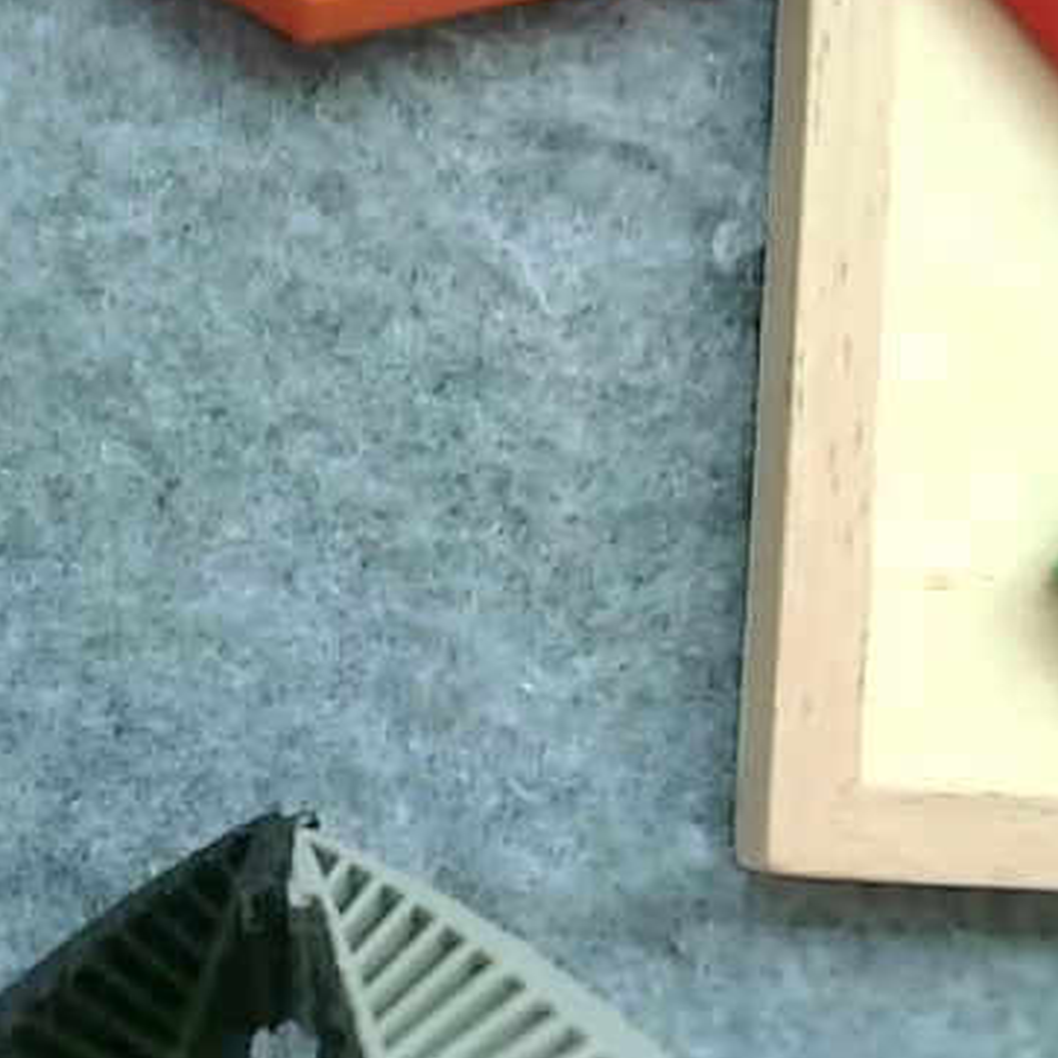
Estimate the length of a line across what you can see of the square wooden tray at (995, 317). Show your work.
True size ≈ 8.5 cm
Edge pixels: (1015, 887), (1056, 78)
Size in pixels = √((1056 - 1015)² + (887 - 78)²) = 810 px
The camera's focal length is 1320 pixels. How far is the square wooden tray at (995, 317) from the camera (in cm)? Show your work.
Distance = focal length · true size / size in pixels = 1320 · 8.5 / 810 = 13.9 cm
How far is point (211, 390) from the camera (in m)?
0.132
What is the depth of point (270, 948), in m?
0.115
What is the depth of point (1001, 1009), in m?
0.136
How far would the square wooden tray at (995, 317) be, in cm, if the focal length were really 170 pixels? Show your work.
Distance = focal length · true size / size in pixels = 170 · 8.5 / 810 = 1.8 cm
